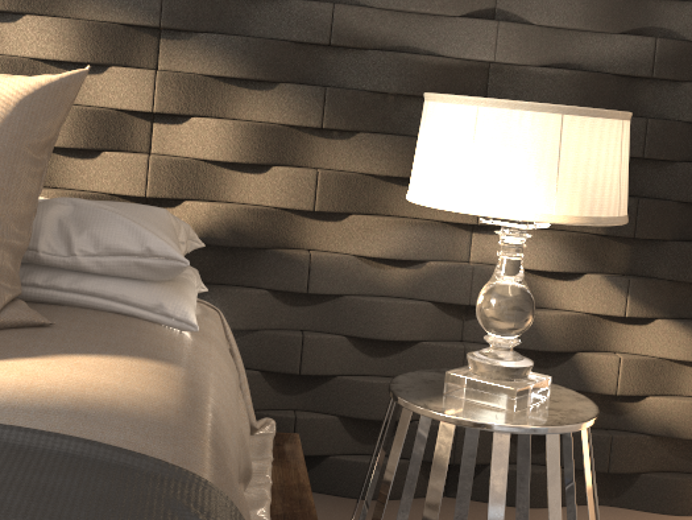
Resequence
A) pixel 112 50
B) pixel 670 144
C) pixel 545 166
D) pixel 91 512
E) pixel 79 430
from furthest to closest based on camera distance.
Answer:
1. pixel 670 144
2. pixel 112 50
3. pixel 545 166
4. pixel 79 430
5. pixel 91 512

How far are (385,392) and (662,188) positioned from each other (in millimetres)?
859

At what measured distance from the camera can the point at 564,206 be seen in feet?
7.29

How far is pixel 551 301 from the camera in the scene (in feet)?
9.55

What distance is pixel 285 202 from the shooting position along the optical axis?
9.10 ft

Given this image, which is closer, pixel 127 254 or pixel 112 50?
pixel 127 254

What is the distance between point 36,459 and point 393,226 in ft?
5.00

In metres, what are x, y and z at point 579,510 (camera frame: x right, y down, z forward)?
(0.61, 0.65, 3.06)

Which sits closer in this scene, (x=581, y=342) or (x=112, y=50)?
(x=112, y=50)

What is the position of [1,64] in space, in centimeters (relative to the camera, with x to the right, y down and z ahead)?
(-79, -45, 265)

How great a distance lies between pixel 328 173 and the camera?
2765 mm

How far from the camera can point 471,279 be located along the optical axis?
9.32 feet

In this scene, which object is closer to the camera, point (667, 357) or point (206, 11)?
point (206, 11)

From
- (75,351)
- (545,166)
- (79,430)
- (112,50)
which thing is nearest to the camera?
(79,430)

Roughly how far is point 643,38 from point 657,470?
3.60 ft

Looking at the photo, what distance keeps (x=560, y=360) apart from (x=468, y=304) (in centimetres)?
29

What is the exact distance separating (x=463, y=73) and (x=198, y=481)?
158cm

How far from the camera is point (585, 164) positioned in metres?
2.23

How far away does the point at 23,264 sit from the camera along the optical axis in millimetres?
2309

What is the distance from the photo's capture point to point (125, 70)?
269cm

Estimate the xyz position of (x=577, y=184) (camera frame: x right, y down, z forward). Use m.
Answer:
(0.45, -0.15, 2.23)

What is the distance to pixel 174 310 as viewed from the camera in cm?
231

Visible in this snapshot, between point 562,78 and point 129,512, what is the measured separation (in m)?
1.81
